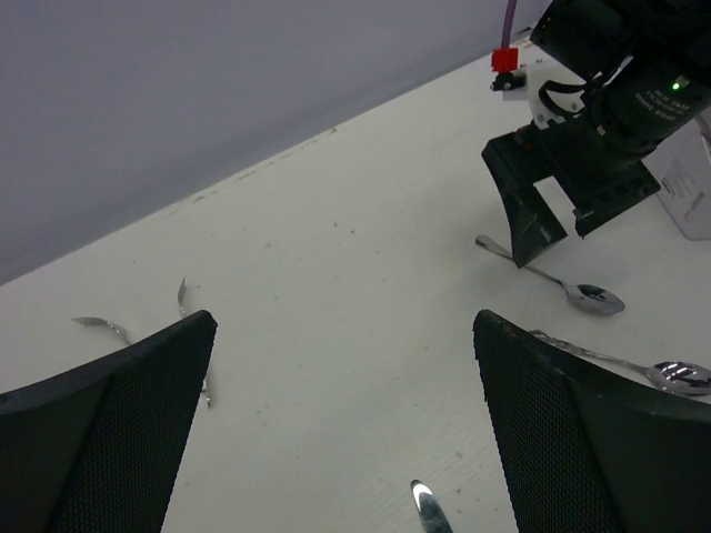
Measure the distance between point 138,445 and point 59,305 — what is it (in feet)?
1.750

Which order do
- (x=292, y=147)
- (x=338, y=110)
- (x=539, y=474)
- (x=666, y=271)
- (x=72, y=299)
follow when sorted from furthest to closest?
1. (x=338, y=110)
2. (x=292, y=147)
3. (x=72, y=299)
4. (x=666, y=271)
5. (x=539, y=474)

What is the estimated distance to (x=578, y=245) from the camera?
1.623 ft

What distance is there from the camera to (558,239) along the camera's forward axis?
34.5cm

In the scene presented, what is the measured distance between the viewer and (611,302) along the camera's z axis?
43.1 cm

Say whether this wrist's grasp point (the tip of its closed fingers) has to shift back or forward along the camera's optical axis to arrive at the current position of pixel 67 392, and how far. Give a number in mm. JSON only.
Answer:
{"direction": "back", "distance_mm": 66}

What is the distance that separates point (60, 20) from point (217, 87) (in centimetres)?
18.0

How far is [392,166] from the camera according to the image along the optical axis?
61.2 cm

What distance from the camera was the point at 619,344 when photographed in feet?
1.376

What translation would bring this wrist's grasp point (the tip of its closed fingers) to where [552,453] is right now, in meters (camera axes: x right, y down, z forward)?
(0.048, 0.014, -0.058)

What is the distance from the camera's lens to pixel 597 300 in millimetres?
436

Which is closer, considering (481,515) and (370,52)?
(481,515)

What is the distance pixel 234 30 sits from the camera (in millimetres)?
551

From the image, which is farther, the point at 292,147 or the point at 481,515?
the point at 292,147

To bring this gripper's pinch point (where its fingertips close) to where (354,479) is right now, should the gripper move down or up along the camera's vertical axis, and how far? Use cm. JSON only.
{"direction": "down", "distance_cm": 15.7}

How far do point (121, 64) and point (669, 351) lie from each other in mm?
669

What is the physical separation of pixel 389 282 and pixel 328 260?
0.268ft

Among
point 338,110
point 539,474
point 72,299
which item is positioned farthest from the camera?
point 338,110

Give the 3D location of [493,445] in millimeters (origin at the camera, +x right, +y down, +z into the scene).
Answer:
(115, 154, 377)

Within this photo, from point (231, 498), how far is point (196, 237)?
1.082 ft

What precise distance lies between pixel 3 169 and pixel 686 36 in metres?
0.671

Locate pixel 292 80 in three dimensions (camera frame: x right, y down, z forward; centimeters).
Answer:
(-10.3, -28.1, 63.8)

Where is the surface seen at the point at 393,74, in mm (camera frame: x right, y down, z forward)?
(53, -331, 731)

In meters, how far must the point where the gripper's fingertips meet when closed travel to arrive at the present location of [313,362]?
0.308

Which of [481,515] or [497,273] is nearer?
[481,515]

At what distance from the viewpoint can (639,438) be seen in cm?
6.2

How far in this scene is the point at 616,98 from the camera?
294 millimetres
